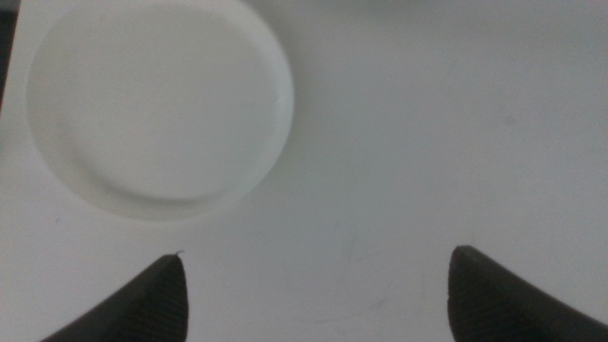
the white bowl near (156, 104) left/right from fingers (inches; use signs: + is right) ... -4.5
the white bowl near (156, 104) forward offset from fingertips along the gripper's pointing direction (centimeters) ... 21.9
